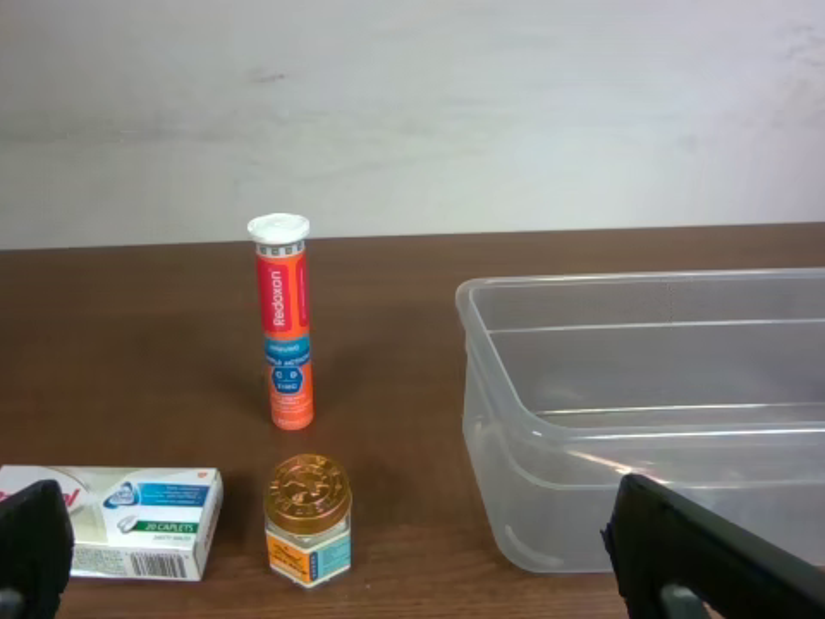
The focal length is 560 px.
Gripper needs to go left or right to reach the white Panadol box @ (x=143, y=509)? Left
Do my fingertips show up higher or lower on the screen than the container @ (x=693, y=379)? Lower
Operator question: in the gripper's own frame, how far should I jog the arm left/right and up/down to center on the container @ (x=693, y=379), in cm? 22.3 centimetres right, 12.3 centimetres down
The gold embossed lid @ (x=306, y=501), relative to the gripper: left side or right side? Left
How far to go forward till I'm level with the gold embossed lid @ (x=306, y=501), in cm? Roughly 11.3 centimetres
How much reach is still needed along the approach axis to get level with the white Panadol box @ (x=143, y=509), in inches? Roughly 5.0 inches
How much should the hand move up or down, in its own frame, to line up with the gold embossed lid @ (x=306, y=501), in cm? 11.1 centimetres down
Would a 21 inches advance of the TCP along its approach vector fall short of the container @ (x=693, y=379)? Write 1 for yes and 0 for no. 0
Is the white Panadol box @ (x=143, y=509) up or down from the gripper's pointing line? Down
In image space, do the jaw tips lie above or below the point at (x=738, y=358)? Below
